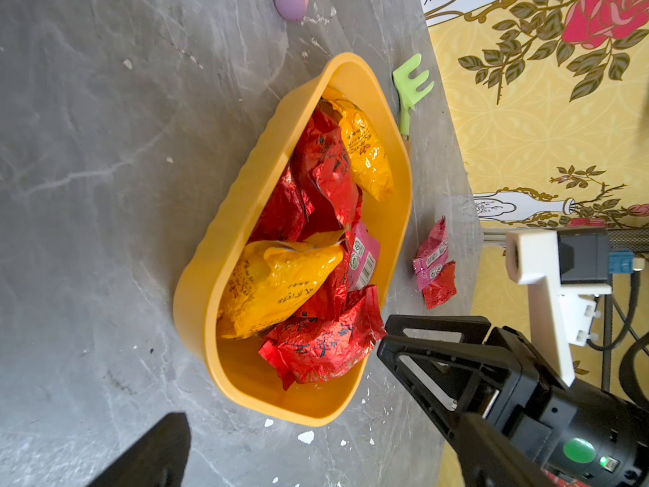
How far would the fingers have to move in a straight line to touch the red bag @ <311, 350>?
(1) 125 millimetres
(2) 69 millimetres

(1) 125 millimetres

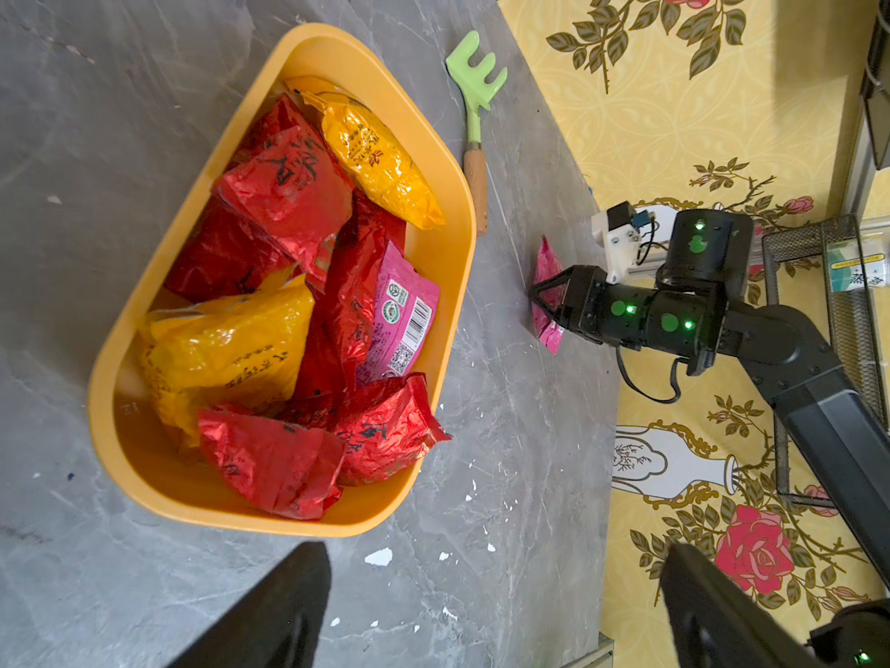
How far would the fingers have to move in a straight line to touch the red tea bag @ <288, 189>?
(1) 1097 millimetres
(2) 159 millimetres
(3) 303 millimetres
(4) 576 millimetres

(2) 159 millimetres

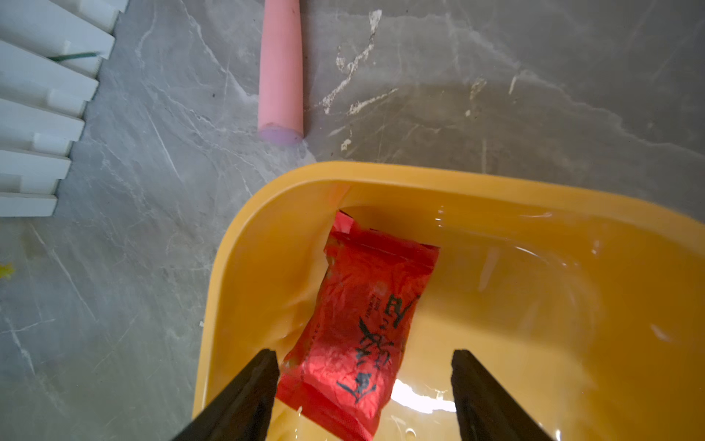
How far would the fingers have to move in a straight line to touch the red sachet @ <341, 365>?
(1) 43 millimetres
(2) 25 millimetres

(2) 25 millimetres

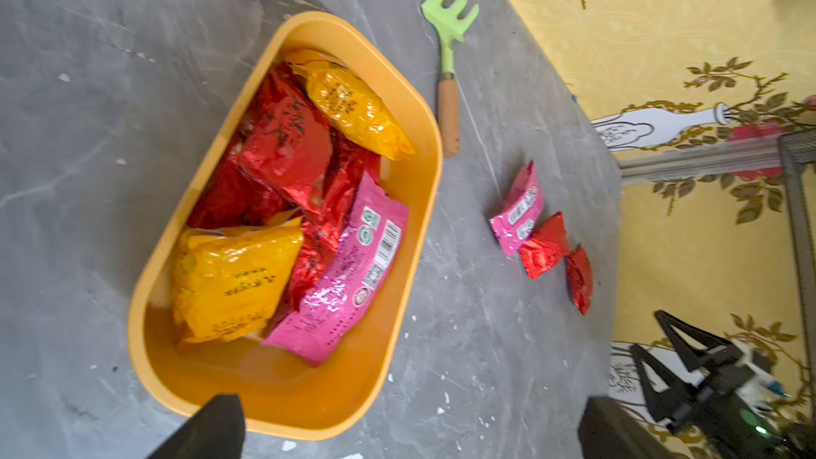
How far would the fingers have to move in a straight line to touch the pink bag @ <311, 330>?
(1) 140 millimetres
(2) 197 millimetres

(2) 197 millimetres

